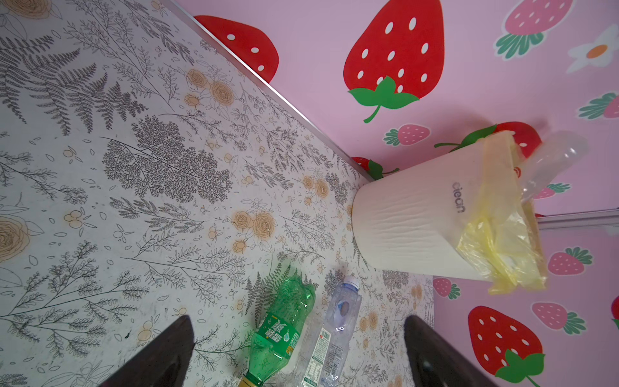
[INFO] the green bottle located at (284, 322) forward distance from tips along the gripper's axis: 0.145 metres
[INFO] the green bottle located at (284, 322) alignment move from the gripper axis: left by 0.020 metres, then down by 0.193 metres
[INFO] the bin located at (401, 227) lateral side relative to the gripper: right
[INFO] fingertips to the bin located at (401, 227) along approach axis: 0.308 metres
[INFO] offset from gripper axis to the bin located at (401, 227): right by 0.210 metres, then down by 0.150 metres
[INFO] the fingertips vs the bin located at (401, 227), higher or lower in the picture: lower
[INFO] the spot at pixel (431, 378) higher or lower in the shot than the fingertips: lower
